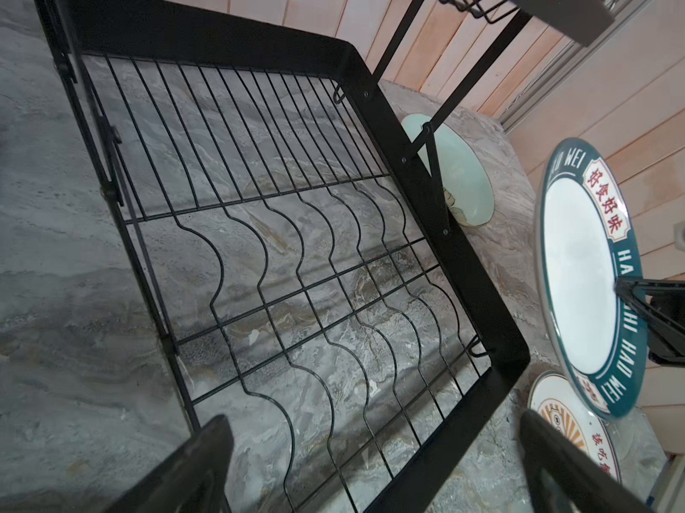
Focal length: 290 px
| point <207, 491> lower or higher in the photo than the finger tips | lower |
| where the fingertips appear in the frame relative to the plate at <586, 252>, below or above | below |
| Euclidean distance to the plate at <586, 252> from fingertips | 26 centimetres |
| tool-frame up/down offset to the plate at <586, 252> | 2 centimetres down |
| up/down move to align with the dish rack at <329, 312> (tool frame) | 8 centimetres down |
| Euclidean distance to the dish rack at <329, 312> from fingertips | 19 centimetres |
